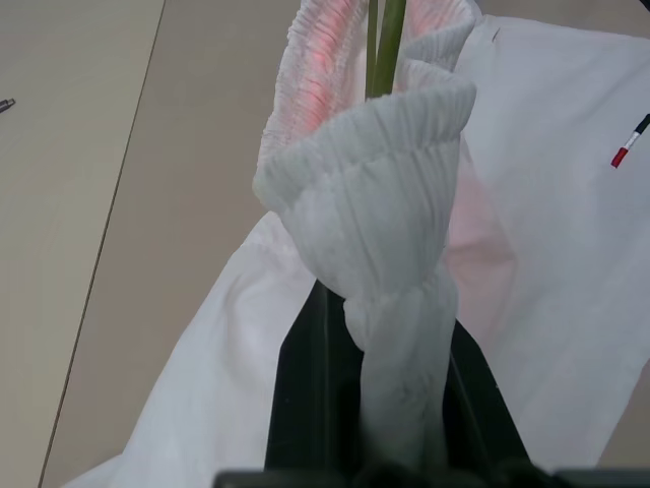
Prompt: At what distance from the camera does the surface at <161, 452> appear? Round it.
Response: Estimated at 7 inches.

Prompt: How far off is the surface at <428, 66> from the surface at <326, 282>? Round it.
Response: 2 inches

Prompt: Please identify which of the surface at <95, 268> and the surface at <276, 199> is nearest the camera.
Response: The surface at <276, 199> is closer.

